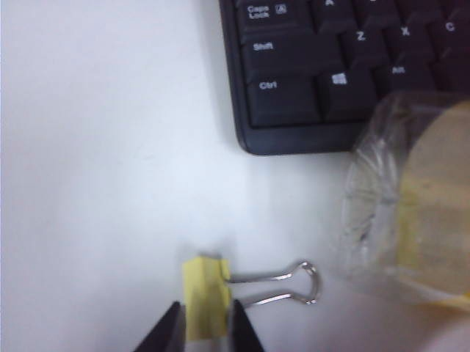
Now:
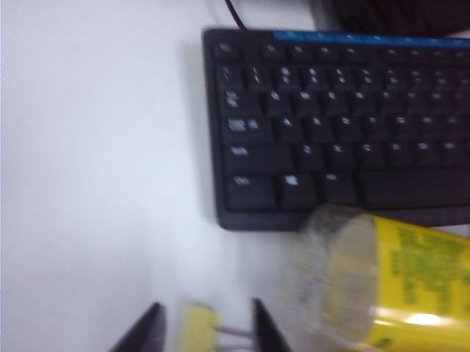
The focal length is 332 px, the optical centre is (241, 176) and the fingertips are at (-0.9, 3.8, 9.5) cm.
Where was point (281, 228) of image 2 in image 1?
[327, 147]
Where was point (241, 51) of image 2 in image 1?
out of view
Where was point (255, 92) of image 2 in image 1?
out of view
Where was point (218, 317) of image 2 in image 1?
[232, 265]
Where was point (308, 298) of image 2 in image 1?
[370, 232]
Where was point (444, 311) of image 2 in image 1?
out of view
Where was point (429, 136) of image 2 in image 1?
out of view
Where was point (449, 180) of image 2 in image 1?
out of view
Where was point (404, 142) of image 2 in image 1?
out of view
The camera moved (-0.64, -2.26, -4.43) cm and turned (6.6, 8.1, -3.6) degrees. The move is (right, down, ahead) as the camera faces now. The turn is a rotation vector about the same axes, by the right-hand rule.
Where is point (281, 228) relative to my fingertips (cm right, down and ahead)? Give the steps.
Same point in image 1: (327, 147)
Lens distortion: small
Corrected for the turn = (327, 147) rotated by (-6.6, -8.1, 3.6) degrees = (279, 189)
Disparity in y = 189 − 228 = -39 px
Pixels from centre = 189 − 176 = 13 px
Depth = (focal length × move down − pixels from centre × move ahead) / disparity = (332 × (-2.26) − 13 × (-4.43)) / (-39) = (-750.32 − (-57.59)) / (-39) = -692.73 / (-39) = 17.8 cm
Right of the camera = (x − centre x) × depth / focal length = (281 − 241) × 17.8 / 332 = 2.1 cm
Down from the camera = (y − centre y) × depth / focal length = (228 − 176) × 17.8 / 332 = 2.8 cm
Offset = (right, down, depth) − fingertips = (2.1, 2.8, 17.8) − (-0.9, 3.8, 9.5) = (3.0, -1.0, 8.3) cm
Between the fingers? no
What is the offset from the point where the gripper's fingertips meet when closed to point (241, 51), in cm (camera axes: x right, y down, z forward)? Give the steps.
Same point in image 1: out of view, so can't triangulate
Depth by eye ≈ 21.5 cm
Right of the camera = (x − centre x) × depth / focal length = (241 − 241) × 21.5 / 332 = 0.0 cm
Down from the camera = (y − centre y) × depth / focal length = (51 − 176) × 21.5 / 332 = -8.1 cm
Offset = (right, down, depth) − fingertips = (0.0, -8.1, 21.5) − (-0.9, 3.8, 9.5) = (0.9, -11.9, 12.0) cm
Between the fingers? no
